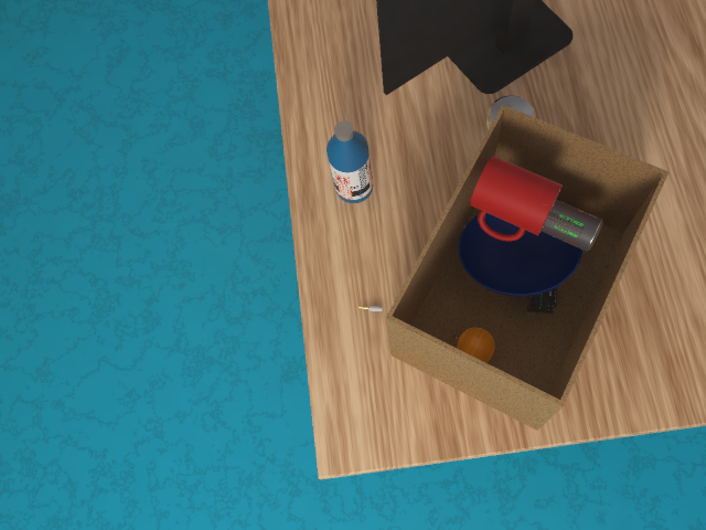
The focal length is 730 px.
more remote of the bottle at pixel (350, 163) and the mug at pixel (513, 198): The bottle.
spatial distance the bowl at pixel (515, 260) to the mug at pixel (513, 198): 0.18 m.
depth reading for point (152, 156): 2.17 m.
